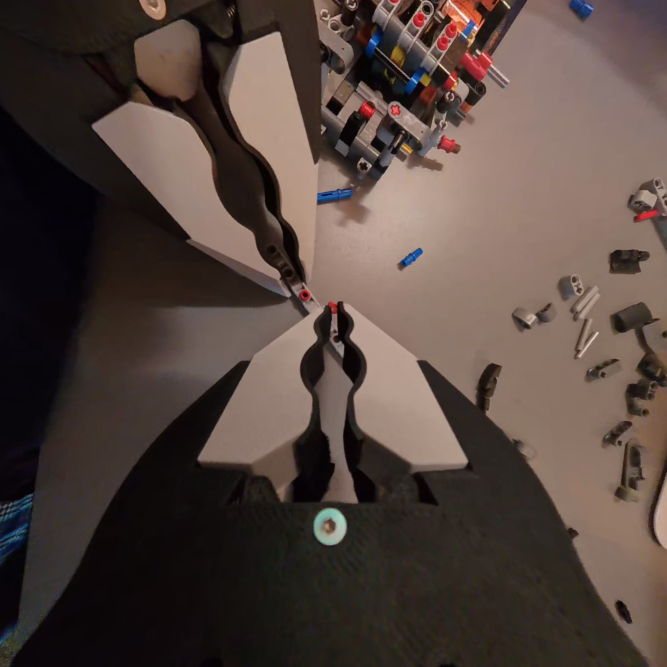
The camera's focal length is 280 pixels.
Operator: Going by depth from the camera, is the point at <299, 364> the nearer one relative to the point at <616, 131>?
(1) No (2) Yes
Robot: 2
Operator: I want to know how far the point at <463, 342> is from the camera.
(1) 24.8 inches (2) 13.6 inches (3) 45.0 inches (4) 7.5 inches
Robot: 4
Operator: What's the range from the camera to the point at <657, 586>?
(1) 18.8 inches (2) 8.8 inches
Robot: 2
